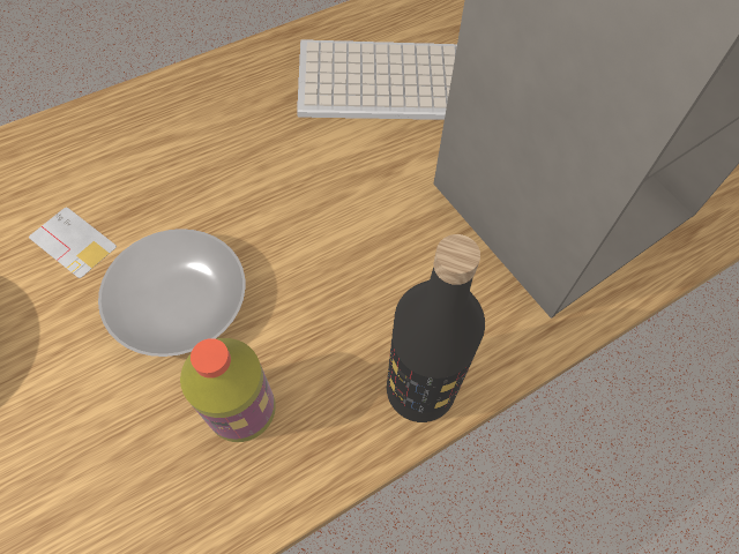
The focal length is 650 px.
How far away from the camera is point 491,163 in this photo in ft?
2.205

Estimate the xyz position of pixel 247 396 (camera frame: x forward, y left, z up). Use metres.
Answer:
(0.576, 0.106, -0.104)

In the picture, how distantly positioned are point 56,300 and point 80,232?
87 mm

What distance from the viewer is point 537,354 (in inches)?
28.19

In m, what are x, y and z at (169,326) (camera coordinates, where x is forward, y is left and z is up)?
(0.724, 0.217, -0.053)

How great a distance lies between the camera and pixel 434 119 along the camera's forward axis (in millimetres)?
864

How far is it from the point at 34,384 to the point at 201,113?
1.266ft

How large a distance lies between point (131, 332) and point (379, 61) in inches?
18.88

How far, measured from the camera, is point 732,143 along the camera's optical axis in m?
0.691

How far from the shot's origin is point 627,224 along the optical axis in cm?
78.9

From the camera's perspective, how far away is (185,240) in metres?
0.748

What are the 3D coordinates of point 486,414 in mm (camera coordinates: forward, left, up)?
(685, -126, -148)

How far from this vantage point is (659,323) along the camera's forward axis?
149.9 cm

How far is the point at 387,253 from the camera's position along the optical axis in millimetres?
773

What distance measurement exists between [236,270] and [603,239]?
0.393 m

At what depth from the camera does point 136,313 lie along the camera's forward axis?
0.727 meters

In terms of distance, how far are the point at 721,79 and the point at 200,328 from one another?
0.572 metres

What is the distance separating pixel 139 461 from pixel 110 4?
5.544 feet
